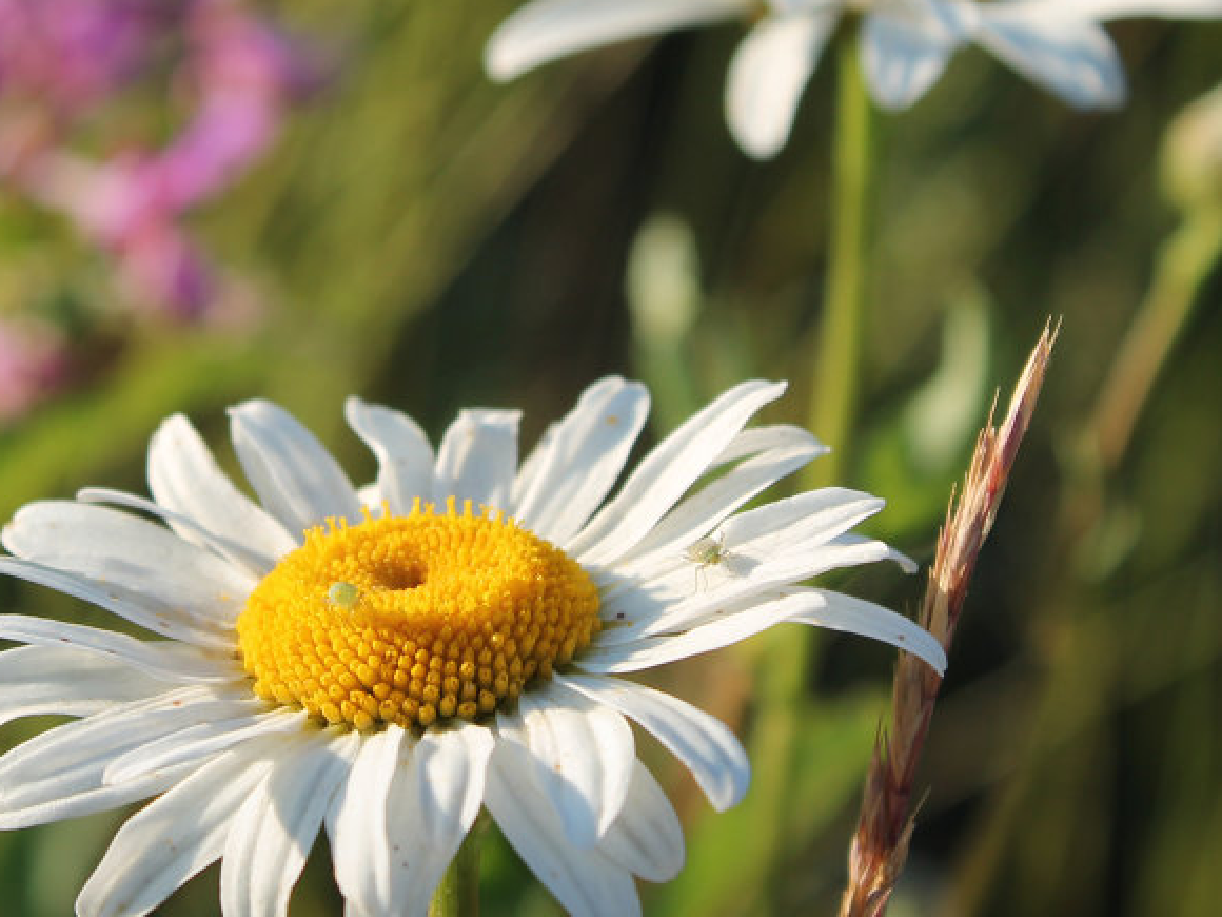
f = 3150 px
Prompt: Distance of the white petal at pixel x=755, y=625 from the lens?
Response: about 13.8 cm

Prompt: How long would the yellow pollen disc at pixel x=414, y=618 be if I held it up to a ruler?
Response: about 1.7 cm

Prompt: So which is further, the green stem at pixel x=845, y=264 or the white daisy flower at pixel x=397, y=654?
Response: the green stem

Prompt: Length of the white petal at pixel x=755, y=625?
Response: about 1.5 cm

